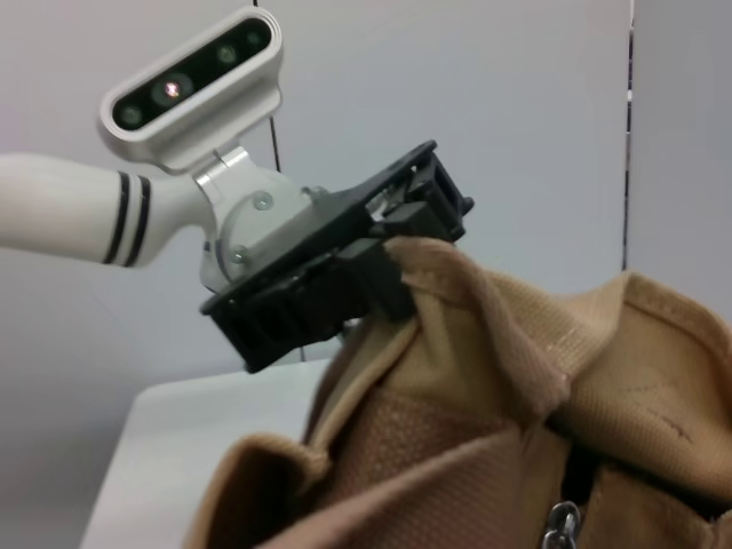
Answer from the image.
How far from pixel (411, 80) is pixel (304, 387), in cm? 35.1 cm
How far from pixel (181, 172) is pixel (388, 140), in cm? 44.9 cm
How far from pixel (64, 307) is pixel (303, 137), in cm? 31.6 cm
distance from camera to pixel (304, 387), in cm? 76.3 cm
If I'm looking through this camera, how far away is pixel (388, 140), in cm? 75.4 cm
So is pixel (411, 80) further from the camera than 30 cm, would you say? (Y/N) Y
